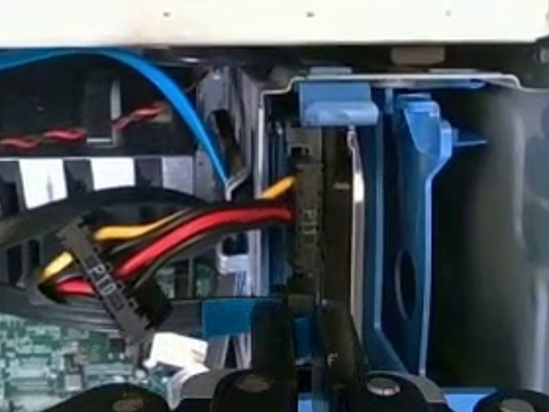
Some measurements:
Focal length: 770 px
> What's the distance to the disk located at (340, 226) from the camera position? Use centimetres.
18.2
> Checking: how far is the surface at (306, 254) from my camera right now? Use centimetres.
17.6
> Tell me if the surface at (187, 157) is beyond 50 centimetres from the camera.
No
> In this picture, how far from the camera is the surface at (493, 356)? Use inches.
8.9
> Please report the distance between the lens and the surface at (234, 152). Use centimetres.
22.6
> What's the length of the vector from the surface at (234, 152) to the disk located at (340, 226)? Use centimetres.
5.5
